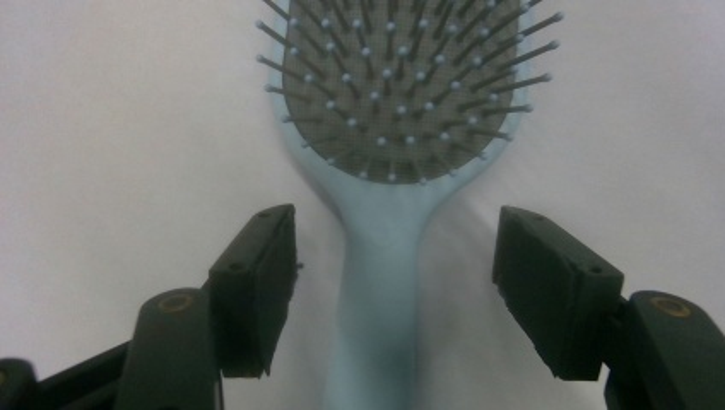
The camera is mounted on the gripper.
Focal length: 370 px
Okay, the white desk at <103, 128> versus point <537, 289>: which one's closer to the camera?
point <537, 289>
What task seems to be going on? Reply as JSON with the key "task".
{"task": "picking up a hairbrush"}
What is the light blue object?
It is a hairbrush.
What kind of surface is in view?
A plain white surface
Camera-to-brush at <402, 135> range? [inches] Number only.
3.4
